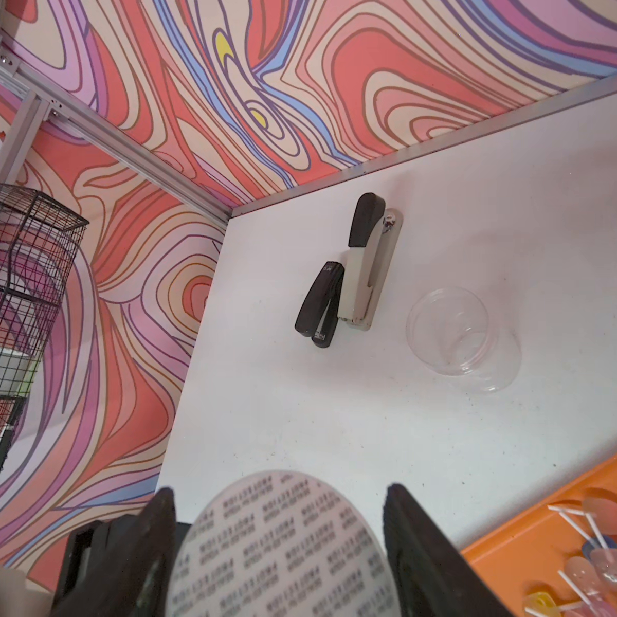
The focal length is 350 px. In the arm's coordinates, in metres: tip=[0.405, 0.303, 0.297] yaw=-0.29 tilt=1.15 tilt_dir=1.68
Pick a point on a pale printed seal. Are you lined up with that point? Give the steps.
Pale printed seal: pixel (276, 544)
Where the gripper would land, going straight down: (285, 505)
Offset right in the picture ≈ 0.009 m (as if seen from straight overhead; perspective puts the point's pixel left of the landing spot)
Offset up in the picture ≈ -0.008 m
Picture right, in the arm's axes = (cos(yaw), sin(yaw)) = (cos(-0.29), sin(-0.29)) = (0.958, -0.286)
Picture up, in the arm's axes = (-sin(yaw), cos(yaw)) = (0.286, 0.958)
Move = offset right · picture right + offset up · picture up = 0.009 · (0.958, -0.286) + (-0.008) · (0.286, 0.958) = (0.006, -0.010) m
New position = tip + move = (0.405, 0.303) + (0.006, -0.010) = (0.411, 0.293) m
Distance to move = √(0.006² + (-0.010)²) = 0.012 m
Lined up (within 0.02 m)? 0.012 < 0.02, so yes
